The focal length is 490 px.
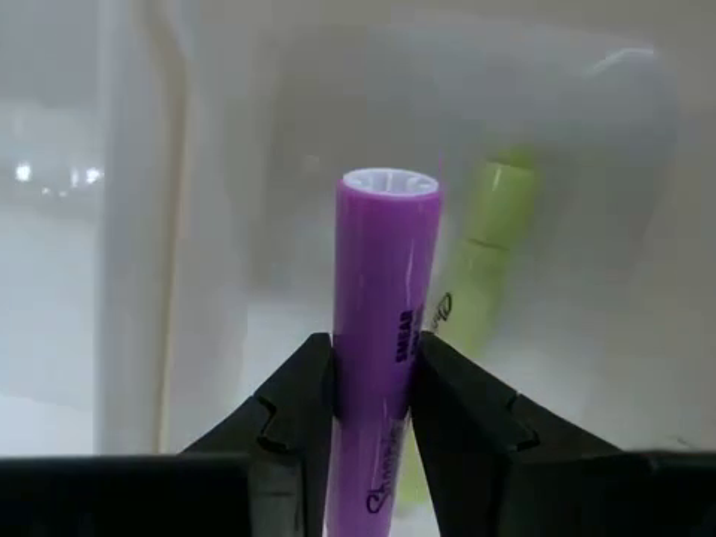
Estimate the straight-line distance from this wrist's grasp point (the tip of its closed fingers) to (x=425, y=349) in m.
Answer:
0.017

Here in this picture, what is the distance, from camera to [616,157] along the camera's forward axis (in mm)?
152

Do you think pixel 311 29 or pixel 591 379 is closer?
pixel 311 29

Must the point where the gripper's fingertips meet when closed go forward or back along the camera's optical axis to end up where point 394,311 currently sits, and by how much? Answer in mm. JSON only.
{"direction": "back", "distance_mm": 21}

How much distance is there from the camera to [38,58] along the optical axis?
0.527 ft

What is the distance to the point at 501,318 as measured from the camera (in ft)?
0.554

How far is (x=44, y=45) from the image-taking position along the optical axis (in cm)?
15.9

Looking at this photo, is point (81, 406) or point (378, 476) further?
point (81, 406)

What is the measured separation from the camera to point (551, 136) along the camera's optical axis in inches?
5.96

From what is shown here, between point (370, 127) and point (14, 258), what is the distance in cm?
14.8

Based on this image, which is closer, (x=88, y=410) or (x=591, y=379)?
(x=591, y=379)

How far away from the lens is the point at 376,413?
3.87 inches

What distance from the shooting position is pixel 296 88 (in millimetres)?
155

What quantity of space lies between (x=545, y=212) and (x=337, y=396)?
97 mm

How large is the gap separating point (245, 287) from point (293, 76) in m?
0.074

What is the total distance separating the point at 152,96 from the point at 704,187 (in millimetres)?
177

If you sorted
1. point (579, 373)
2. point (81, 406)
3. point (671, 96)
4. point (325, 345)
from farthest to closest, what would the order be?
point (81, 406)
point (579, 373)
point (671, 96)
point (325, 345)

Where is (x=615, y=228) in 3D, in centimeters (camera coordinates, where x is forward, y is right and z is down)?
(15.8, 8.1, -1.2)

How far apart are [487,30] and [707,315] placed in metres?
0.115

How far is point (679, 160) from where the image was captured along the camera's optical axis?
0.150 metres

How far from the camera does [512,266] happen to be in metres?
0.164

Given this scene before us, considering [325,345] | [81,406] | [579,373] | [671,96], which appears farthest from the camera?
[81,406]

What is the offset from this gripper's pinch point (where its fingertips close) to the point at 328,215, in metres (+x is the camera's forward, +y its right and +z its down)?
(0.055, -0.014, -0.036)

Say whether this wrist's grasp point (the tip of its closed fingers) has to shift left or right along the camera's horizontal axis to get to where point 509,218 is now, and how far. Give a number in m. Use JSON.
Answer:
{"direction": "right", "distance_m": 0.043}

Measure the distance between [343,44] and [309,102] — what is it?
0.020m

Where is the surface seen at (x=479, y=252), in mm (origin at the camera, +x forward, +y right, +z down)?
(160, 39, -5)

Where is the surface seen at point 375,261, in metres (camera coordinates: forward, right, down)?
(0.084, 0.003, -0.001)
